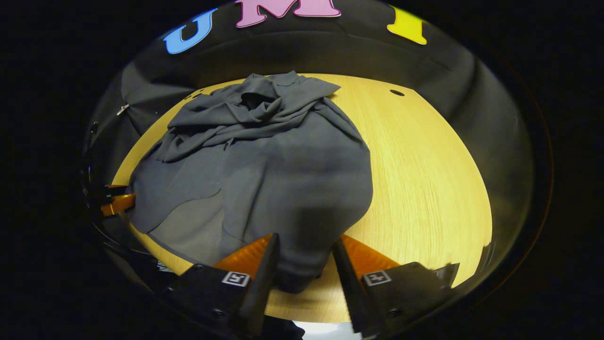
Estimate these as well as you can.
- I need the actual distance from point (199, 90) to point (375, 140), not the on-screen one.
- 91 cm
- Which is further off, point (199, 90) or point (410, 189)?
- point (199, 90)
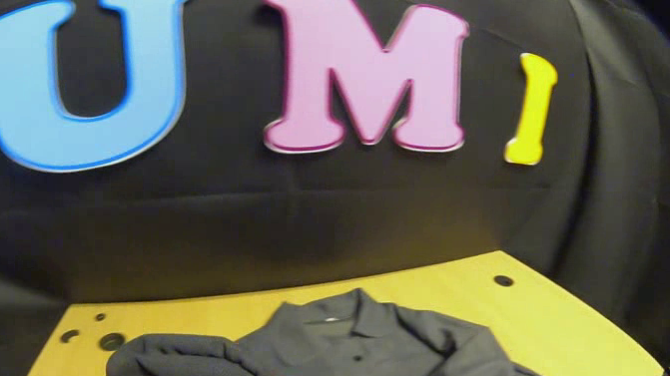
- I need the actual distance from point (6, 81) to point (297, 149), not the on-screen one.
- 45 cm
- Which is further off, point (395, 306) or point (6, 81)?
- point (395, 306)
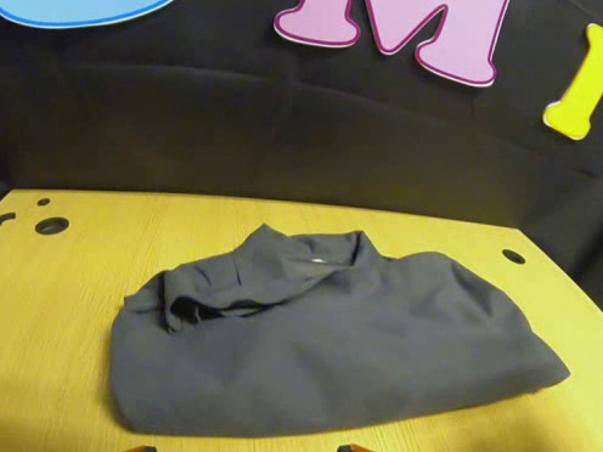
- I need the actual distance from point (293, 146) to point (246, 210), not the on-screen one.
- 14 cm
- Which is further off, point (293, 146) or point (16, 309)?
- point (293, 146)
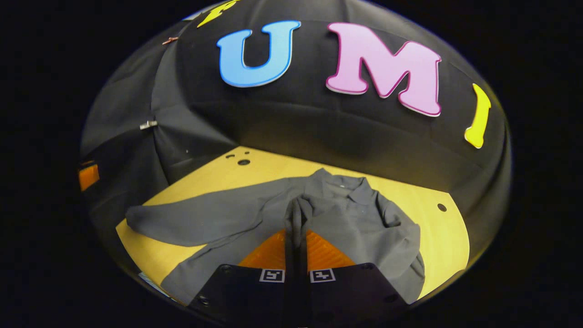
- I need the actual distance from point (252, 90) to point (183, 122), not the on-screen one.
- 44 cm
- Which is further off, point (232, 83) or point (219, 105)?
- point (219, 105)
